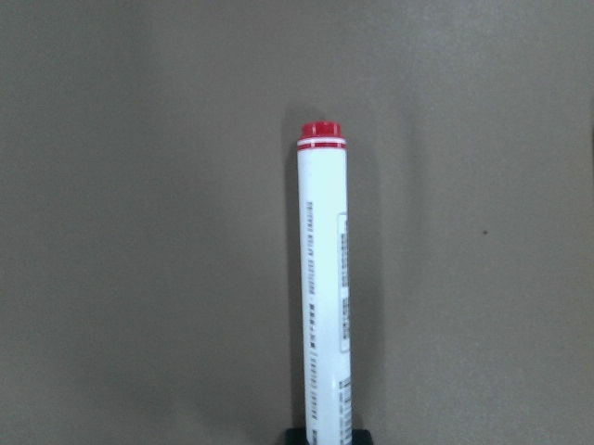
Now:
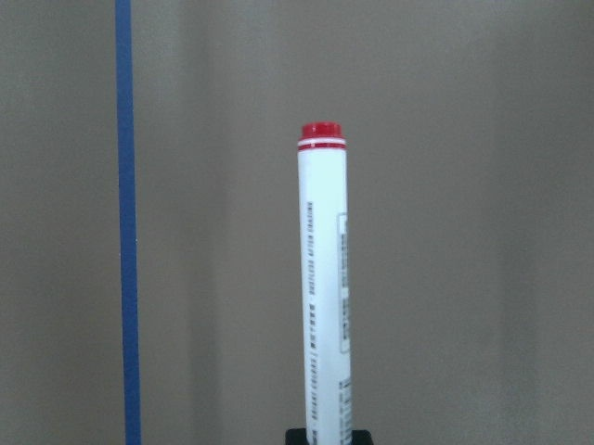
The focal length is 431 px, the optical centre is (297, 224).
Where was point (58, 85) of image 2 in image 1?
out of view
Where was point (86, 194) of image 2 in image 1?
out of view
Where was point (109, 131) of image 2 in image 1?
out of view
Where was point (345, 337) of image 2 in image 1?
moved
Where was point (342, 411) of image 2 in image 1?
moved
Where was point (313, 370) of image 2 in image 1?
moved
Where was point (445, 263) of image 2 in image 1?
[81, 167]
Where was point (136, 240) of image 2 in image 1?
out of view
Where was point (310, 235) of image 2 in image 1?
moved
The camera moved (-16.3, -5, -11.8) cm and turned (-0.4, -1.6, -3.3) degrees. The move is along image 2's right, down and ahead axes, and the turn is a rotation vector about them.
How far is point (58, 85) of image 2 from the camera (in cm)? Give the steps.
Match in image 1: out of view, so can't triangulate
Depth by eye ≈ 26.6 cm
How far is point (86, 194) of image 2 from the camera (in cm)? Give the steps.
Match in image 1: out of view, so can't triangulate
Depth by eye ≈ 26.8 cm
